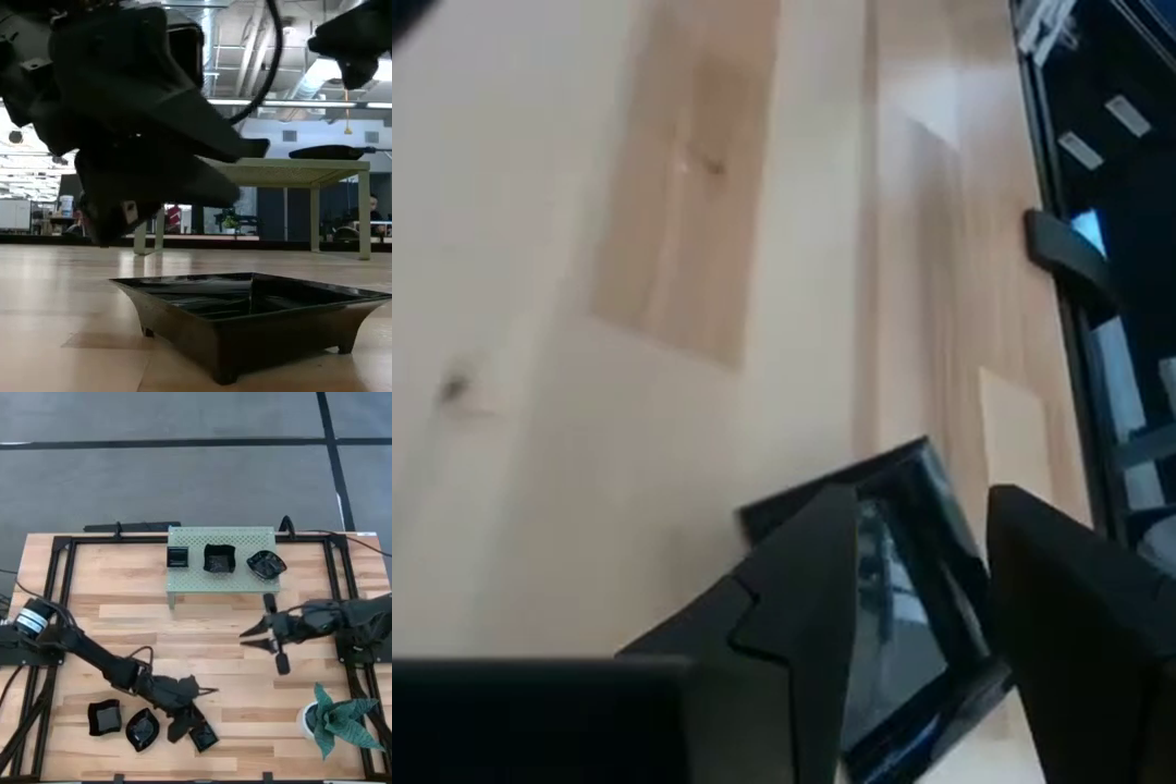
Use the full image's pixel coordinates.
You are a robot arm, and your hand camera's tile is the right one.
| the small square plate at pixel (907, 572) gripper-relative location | Left: 0 cm, down: 3 cm, forward: 4 cm. |
